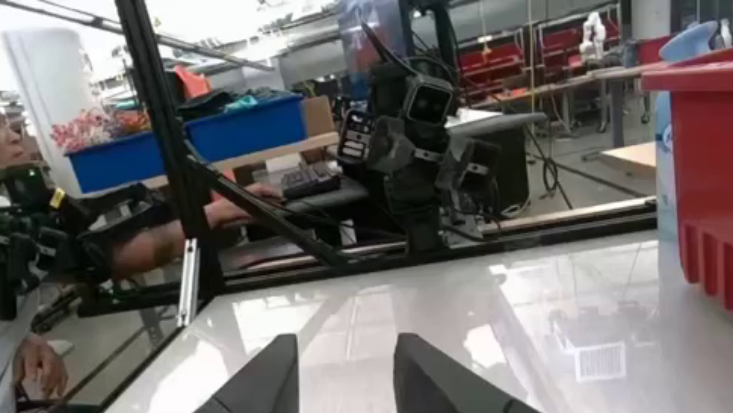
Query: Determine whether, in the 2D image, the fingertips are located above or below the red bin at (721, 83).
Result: below
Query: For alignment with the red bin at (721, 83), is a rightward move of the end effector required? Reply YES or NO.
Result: YES
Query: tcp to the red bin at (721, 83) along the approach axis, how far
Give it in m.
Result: 0.265 m
